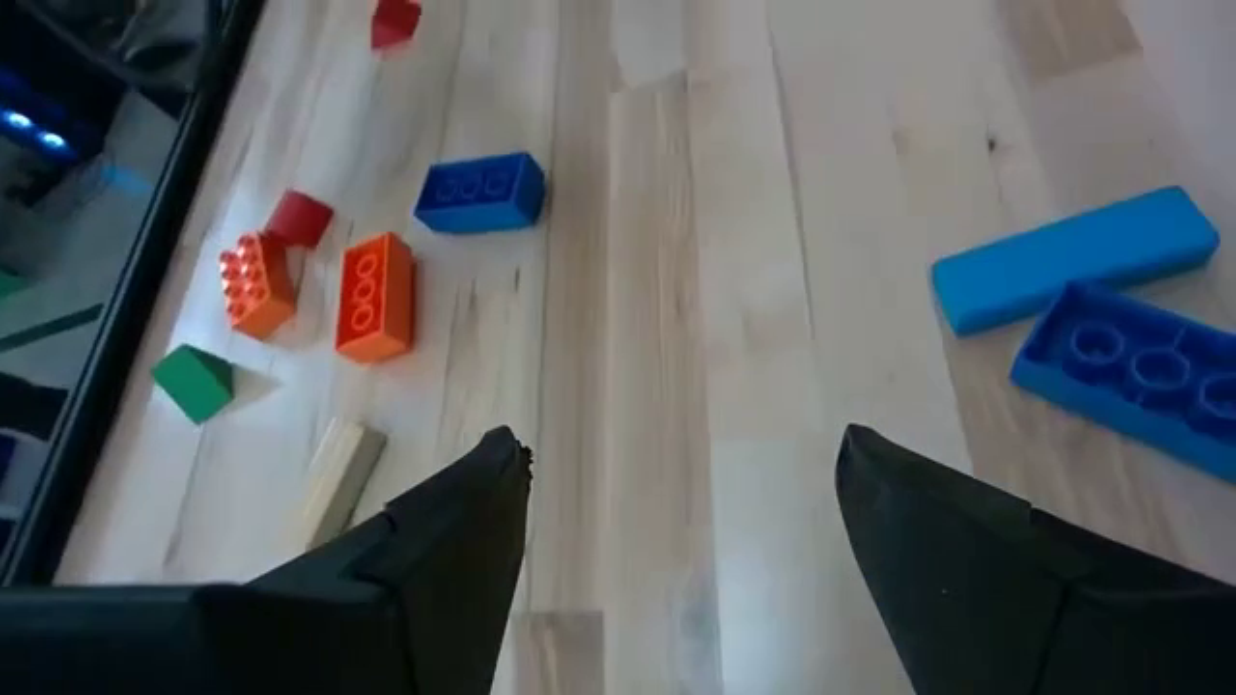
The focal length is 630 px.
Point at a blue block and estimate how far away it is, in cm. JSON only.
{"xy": [483, 195], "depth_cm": 32.1}
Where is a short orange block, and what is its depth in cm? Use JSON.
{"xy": [379, 263], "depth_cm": 33.1}
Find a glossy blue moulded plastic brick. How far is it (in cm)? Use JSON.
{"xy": [1126, 363], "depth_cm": 17.9}
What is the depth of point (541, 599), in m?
0.24
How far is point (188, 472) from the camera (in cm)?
35.7
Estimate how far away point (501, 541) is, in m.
0.09
